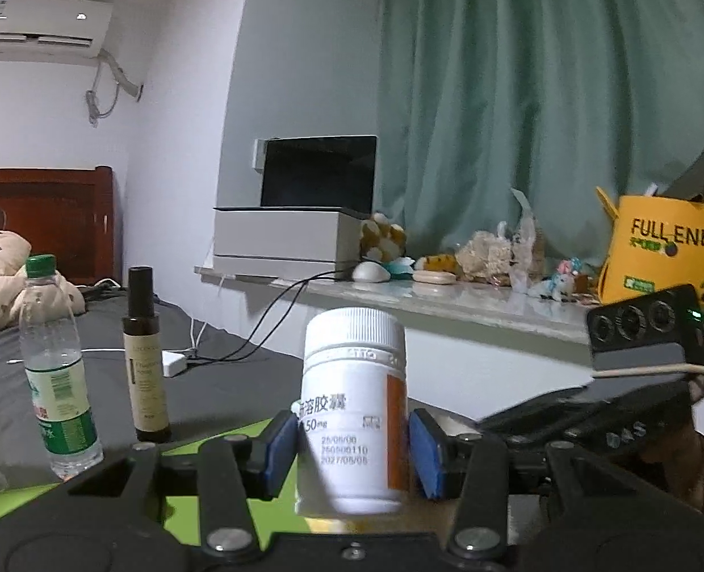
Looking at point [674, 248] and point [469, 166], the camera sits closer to point [674, 248].
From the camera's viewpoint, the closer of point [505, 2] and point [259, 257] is point [259, 257].
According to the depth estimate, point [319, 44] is 48.4 inches from the camera.
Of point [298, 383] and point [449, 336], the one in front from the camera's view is point [449, 336].
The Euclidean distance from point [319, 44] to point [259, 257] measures 33.2 inches.
